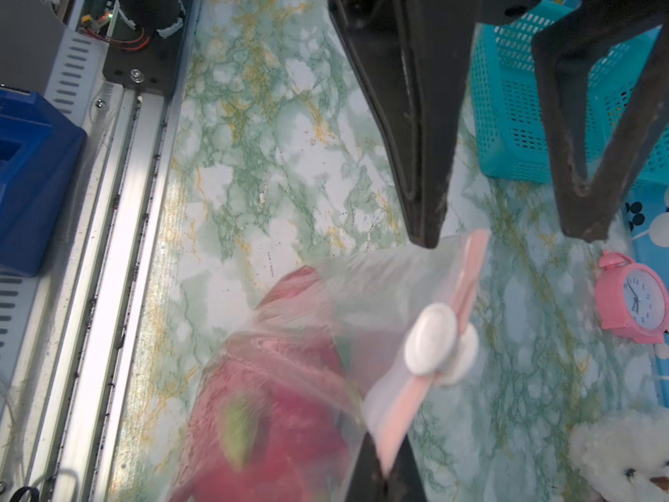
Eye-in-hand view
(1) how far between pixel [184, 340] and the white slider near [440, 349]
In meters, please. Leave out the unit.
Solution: 0.347
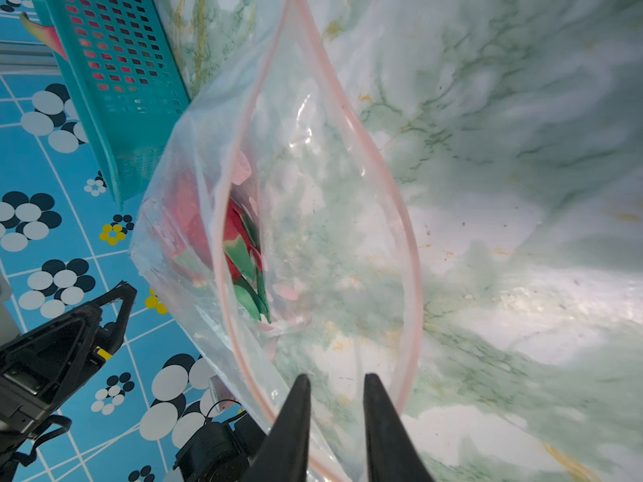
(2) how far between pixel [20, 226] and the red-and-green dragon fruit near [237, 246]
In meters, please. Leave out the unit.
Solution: 0.573
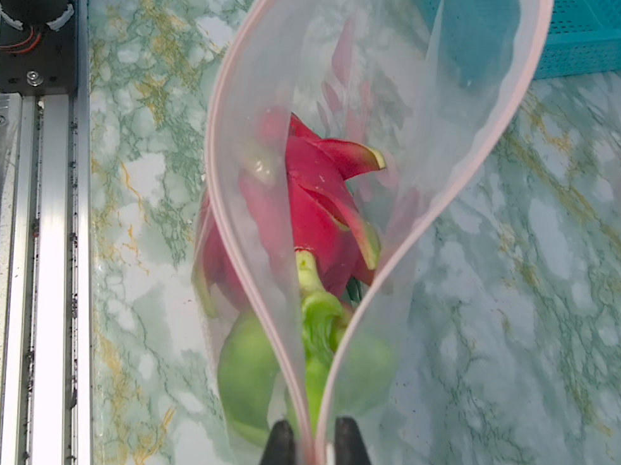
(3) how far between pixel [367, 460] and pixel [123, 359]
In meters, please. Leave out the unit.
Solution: 0.305
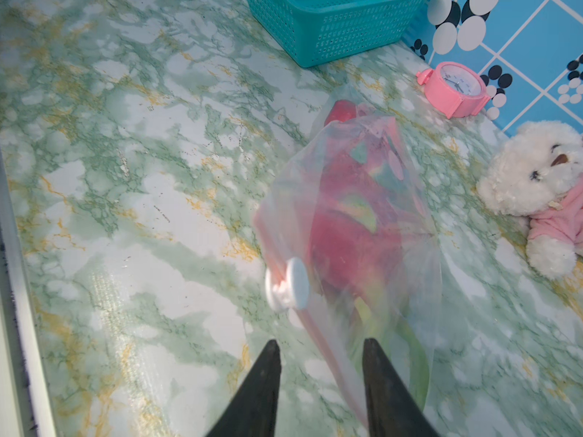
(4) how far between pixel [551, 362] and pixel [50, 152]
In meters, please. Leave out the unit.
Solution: 0.629
